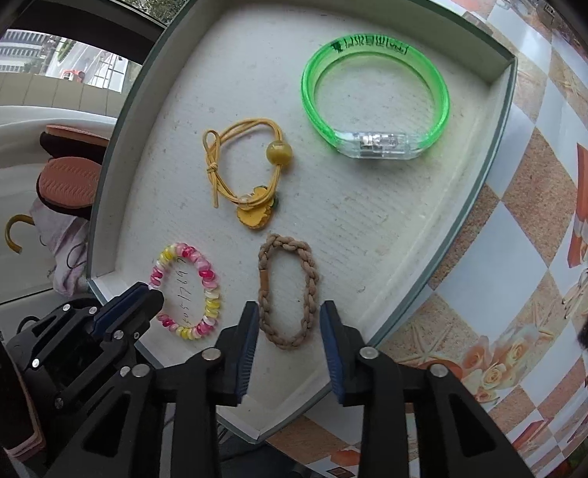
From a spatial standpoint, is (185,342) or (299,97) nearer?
(299,97)

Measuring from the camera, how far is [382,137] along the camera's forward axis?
0.328 feet

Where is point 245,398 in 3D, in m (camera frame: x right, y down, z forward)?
(-0.038, 0.127, 0.158)

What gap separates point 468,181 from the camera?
0.272 feet

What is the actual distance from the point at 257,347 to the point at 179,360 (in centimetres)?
7.6

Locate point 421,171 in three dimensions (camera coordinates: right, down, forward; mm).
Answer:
(65, -35, 106)

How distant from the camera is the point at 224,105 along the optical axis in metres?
0.132

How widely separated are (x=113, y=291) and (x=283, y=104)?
0.215 m

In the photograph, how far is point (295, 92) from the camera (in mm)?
118

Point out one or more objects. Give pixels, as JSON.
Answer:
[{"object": "braided band", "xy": [286, 291]}]

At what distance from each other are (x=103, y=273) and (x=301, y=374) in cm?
20.6

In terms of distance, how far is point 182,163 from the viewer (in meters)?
0.146

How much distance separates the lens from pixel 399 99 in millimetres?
103

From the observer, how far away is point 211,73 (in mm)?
133

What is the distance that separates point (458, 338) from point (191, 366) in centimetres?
14.4

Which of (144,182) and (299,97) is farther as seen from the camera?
(144,182)

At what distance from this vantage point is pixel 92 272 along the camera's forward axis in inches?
6.49

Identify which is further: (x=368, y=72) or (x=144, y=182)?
(x=144, y=182)
